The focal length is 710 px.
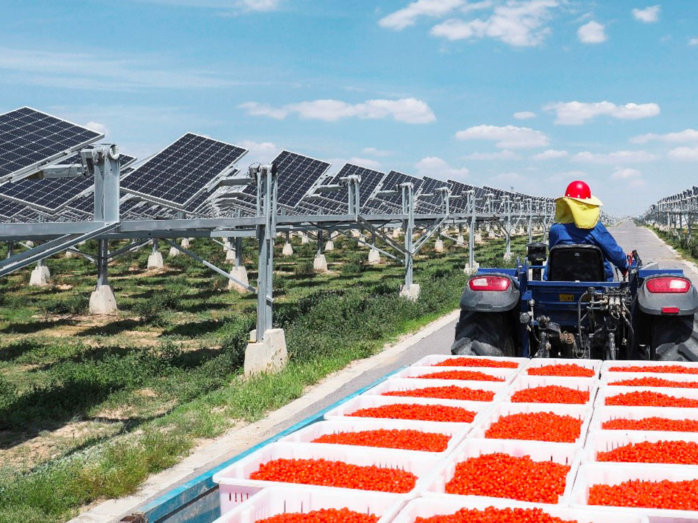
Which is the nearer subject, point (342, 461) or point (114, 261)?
point (342, 461)

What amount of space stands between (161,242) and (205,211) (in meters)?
18.8

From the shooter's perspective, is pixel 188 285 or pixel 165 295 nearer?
pixel 165 295

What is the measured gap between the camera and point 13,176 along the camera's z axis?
10.6 m

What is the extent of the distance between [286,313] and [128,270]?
16817mm

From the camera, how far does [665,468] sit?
331 centimetres

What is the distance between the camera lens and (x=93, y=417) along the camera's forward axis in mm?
9091

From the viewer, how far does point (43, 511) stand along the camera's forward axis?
18.3ft

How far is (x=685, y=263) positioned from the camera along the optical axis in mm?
33622

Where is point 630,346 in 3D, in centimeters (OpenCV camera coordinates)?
(303, 92, 750)

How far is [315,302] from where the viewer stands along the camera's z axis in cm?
1776

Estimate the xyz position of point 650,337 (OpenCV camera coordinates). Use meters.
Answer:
(3.23, 0.81, 7.46)

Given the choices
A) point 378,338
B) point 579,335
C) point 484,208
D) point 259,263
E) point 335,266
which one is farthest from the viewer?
point 484,208

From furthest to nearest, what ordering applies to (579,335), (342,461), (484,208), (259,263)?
1. (484,208)
2. (259,263)
3. (579,335)
4. (342,461)

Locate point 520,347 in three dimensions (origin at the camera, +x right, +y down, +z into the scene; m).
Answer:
(2.03, 1.02, 8.27)

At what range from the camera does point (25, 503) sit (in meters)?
5.64

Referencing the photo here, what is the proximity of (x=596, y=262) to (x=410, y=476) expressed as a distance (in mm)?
4553

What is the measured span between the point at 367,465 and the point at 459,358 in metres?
2.81

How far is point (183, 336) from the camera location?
15.0 m

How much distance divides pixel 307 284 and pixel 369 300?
7798 millimetres

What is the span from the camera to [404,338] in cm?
1395

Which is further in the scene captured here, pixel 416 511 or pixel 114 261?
pixel 114 261

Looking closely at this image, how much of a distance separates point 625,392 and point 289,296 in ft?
55.3
